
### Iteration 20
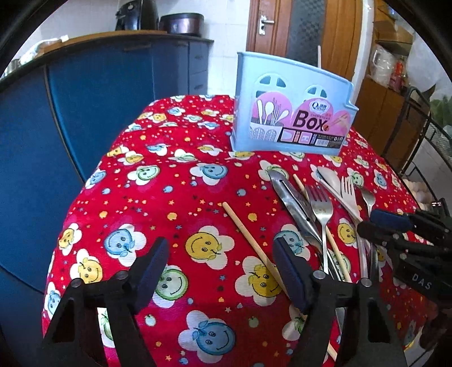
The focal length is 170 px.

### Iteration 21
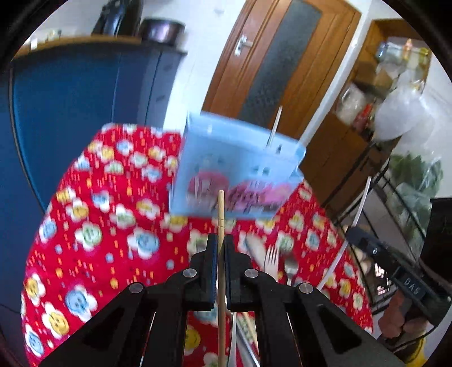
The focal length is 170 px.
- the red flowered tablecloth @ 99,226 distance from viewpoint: 18.1 centimetres
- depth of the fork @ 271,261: 23.5 centimetres
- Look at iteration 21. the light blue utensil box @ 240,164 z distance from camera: 20.3 centimetres
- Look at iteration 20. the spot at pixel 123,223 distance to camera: 14.2 centimetres
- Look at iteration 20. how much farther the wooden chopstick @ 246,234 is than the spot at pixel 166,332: 5.3 centimetres
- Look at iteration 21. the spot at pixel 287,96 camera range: 116.8 centimetres
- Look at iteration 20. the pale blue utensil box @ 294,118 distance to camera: 19.5 centimetres
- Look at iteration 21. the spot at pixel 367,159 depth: 37.9 centimetres
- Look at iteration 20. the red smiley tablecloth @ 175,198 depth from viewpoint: 16.7 centimetres
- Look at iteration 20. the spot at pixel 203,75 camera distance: 111.9 centimetres
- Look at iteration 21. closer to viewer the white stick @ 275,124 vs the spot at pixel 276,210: the white stick @ 275,124
